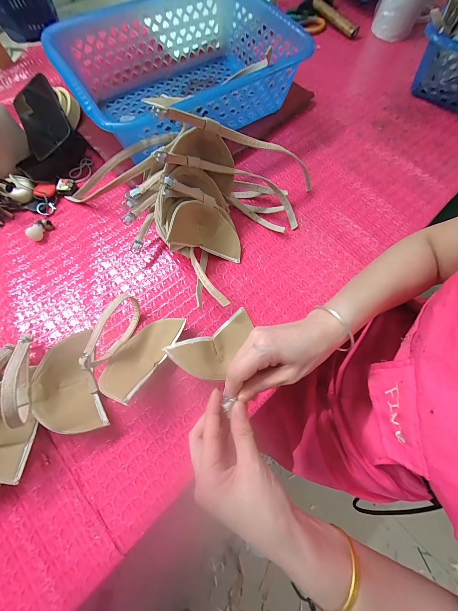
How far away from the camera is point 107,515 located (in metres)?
0.252

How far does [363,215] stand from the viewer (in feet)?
1.282

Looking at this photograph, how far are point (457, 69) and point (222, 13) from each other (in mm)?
439

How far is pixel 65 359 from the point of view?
29.5 cm

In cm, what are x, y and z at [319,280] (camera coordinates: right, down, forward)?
(13.4, -3.6, 34.8)

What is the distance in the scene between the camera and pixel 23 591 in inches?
9.00

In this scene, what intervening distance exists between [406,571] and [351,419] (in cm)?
15.0

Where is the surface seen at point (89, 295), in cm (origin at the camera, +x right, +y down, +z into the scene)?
(-20.2, -1.5, 33.9)

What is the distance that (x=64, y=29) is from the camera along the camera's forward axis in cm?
35.8

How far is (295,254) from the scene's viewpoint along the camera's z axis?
0.366 m

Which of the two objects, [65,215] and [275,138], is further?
[275,138]

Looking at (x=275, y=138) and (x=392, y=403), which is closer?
(x=392, y=403)

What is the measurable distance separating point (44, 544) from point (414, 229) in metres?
0.628

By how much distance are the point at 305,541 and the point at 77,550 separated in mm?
235

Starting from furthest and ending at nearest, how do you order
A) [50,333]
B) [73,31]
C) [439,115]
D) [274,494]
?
[439,115] > [73,31] > [50,333] > [274,494]

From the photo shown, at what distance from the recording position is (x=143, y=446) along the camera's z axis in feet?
0.898

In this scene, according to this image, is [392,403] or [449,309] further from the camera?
[392,403]

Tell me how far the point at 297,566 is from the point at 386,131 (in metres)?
0.646

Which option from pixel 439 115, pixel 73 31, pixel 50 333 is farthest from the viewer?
pixel 439 115

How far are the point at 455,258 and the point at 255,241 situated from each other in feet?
0.781

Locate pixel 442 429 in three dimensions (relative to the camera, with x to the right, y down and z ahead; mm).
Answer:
(172, 100, 190)

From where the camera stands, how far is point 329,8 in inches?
22.55

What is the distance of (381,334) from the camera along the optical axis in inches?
13.33
